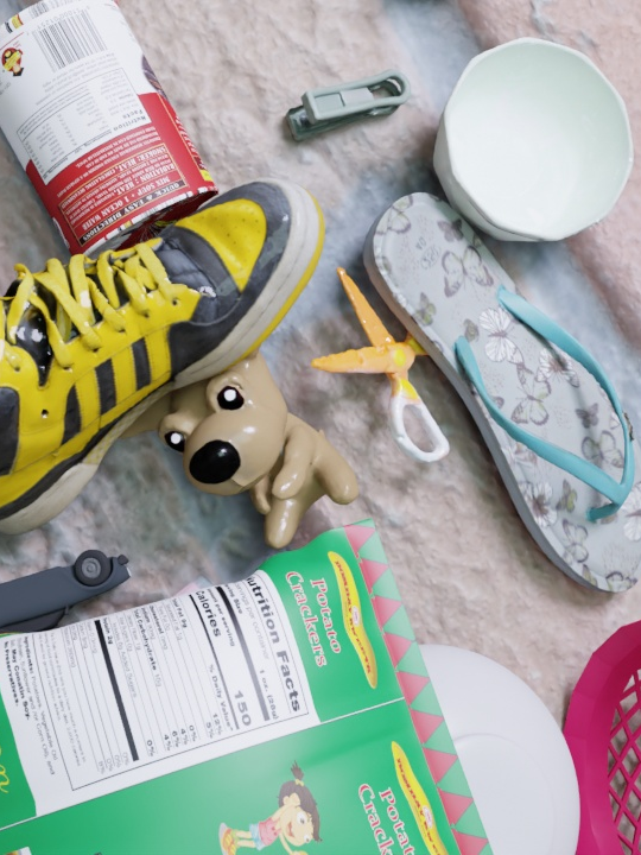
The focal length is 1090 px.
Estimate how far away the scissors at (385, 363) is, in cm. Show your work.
Opposite edges: (339, 267), (441, 458)
Physical size parallel to the image plane ≈ 12.3 cm
Apparent size = √((441 − 339)² + (458 − 267)²) = 217 px
Distance = focal length × physical size / apparent size = 1090 × 12.3 / 217 = 61.8 cm
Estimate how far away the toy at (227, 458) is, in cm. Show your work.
Opposite edges: (168, 395), (288, 544)
Physical size parallel to the image plane ≈ 10.1 cm
Apparent size = √((288 − 168)² + (544 − 395)²) = 191 px
Distance = focal length × physical size / apparent size = 1090 × 10.1 / 191 = 57.6 cm
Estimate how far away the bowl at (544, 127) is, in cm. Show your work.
Opposite edges: (533, 37), (533, 242)
Physical size parallel to the image plane ≈ 12.1 cm
Apparent size = 242 − 37 = 205 px
Distance = focal length × physical size / apparent size = 1090 × 12.1 / 205 = 64.3 cm
